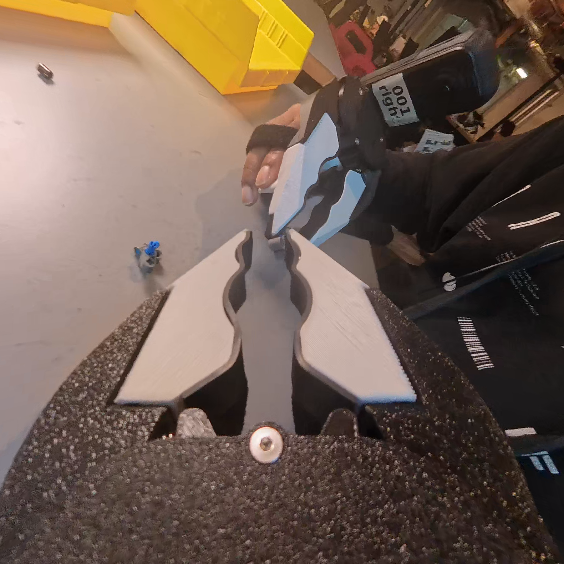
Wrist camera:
What is the true 3D distance from the grey table at [43, 179] to pixel [276, 98]?

17.1 inches

Calculate the distance from pixel [453, 294] to pixel [294, 263].

7.3 inches

Pixel [491, 1] vs the grey table at [43, 179]: is the first one nearer the camera? Answer yes or no.

no

Which object lies further away from the lens, pixel [361, 41] or pixel [173, 111]?

pixel [361, 41]

Distance from camera to pixel [453, 294]: does it exceed 14 inches? Answer yes or no.

no

what is distance between pixel [173, 111] and pixel [198, 113]

1.4 inches

Tell me how far into the scene pixel [294, 263] sits, measured from the camera.

4.6 inches

